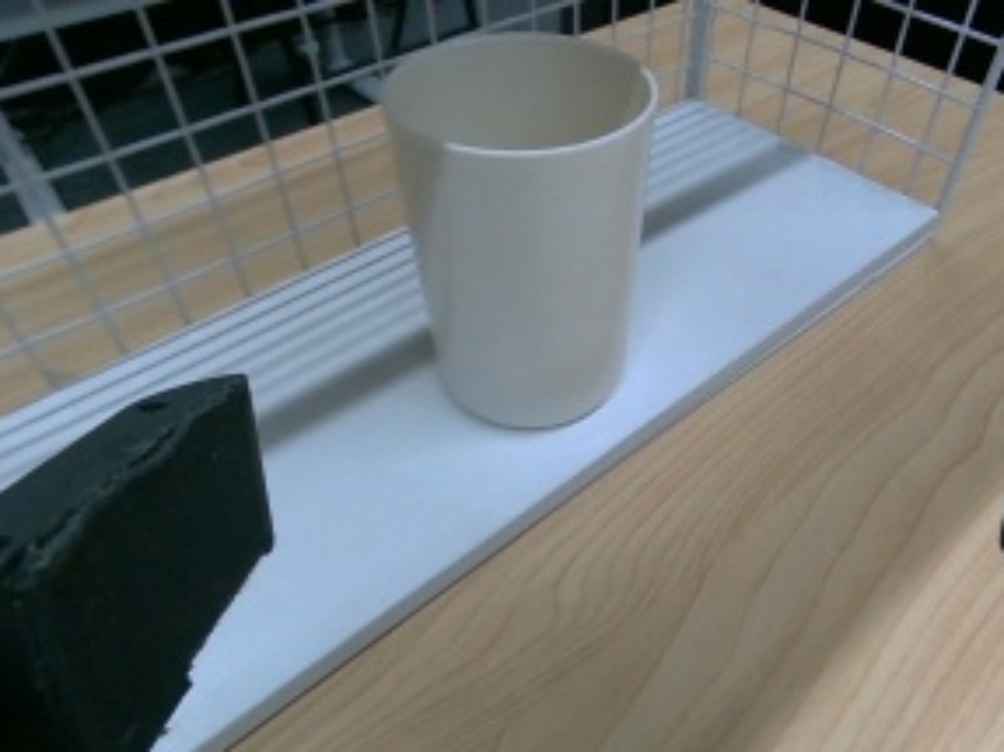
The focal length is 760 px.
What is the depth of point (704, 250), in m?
0.33
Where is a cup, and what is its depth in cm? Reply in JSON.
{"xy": [515, 110], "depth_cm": 23.4}
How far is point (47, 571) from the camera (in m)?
0.05
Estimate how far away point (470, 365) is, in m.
0.23
